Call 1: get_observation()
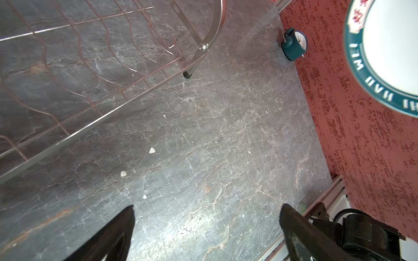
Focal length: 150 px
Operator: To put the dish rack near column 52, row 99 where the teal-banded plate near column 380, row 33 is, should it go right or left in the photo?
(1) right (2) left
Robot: 1
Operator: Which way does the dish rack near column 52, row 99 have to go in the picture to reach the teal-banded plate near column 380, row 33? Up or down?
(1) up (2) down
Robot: 1
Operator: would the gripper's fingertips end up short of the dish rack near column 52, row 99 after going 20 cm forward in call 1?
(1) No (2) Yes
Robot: 1
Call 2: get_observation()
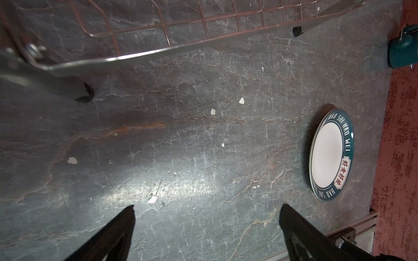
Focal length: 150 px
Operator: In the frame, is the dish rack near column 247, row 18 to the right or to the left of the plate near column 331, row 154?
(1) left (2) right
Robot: 1
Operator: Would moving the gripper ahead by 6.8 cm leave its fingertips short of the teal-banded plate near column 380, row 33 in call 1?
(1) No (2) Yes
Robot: 2
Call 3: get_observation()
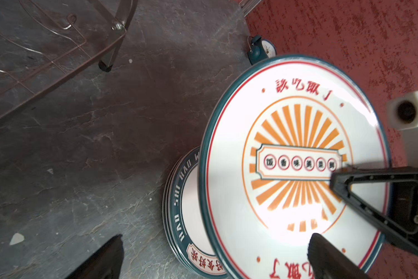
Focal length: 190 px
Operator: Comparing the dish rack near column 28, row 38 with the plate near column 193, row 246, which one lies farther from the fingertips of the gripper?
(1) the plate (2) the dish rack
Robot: 2
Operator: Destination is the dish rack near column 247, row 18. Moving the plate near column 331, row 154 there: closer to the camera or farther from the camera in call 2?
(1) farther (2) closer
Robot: 2
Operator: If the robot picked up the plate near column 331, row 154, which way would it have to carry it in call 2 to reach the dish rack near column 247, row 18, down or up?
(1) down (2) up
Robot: 2
